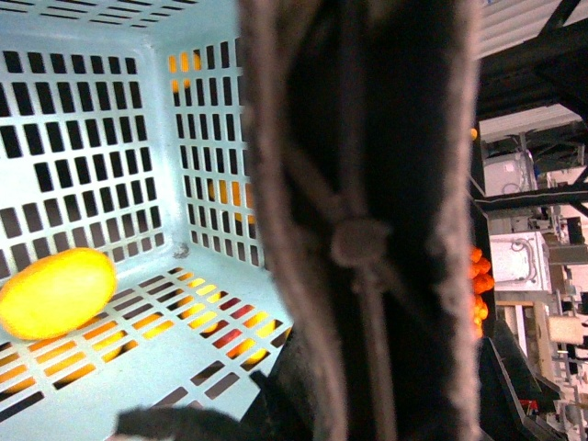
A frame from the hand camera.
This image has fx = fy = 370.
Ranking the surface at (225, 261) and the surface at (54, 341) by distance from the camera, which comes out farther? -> the surface at (225, 261)
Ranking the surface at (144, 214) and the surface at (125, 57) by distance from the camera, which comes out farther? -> the surface at (144, 214)
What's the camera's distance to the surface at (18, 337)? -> 25.7 centimetres
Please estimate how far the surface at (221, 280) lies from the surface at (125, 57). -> 19.6 centimetres
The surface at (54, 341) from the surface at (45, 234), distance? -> 8.0 centimetres
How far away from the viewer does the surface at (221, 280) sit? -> 31.7 centimetres
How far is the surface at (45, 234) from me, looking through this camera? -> 27.5 centimetres
